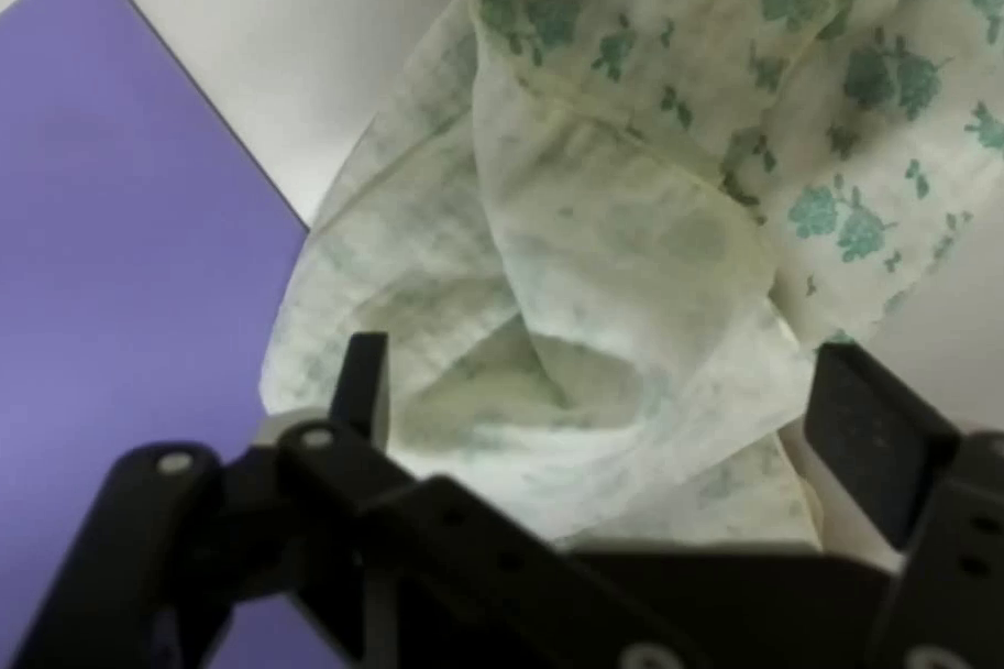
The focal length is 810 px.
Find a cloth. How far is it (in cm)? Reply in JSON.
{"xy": [706, 125], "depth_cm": 18.0}
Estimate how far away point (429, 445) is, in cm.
18.0
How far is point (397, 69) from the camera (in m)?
0.211
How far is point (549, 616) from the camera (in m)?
0.075
